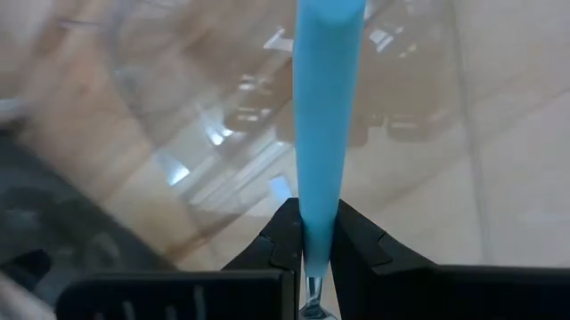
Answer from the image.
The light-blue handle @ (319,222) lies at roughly 84 millimeters from the camera.
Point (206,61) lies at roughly 131 millimeters from the camera.
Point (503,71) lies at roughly 125 millimeters from the camera.
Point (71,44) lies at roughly 133 millimeters from the camera.
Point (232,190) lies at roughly 160 millimeters from the camera.
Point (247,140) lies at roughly 146 millimeters from the camera.
